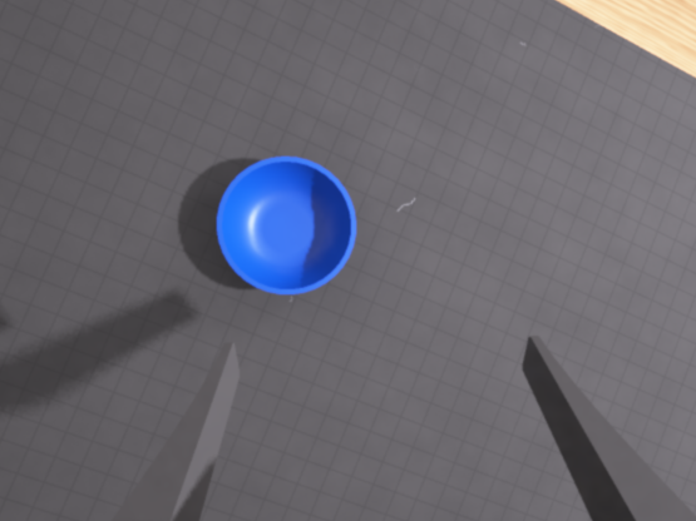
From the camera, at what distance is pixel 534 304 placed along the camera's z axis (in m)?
0.330

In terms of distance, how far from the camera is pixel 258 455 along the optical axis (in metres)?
0.303

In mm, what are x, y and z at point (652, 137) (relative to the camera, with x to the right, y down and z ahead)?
(230, -93, 344)

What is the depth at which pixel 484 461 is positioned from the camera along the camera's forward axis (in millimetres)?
324

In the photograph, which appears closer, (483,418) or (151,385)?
(151,385)

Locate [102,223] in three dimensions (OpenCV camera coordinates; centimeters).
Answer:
(-15.5, -2.3, 29.1)

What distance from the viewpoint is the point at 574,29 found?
0.336 metres

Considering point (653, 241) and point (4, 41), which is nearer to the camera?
point (4, 41)

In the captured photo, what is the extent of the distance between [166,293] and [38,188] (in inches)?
3.93

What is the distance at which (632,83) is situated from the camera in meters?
0.342

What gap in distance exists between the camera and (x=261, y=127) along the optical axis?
12.00 inches

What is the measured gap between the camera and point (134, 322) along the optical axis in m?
0.293

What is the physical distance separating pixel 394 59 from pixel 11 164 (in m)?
0.253

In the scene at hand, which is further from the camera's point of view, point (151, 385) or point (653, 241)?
point (653, 241)

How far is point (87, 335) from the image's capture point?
11.38 inches

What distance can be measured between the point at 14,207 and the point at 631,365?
1.434 ft

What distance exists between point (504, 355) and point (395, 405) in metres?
0.087
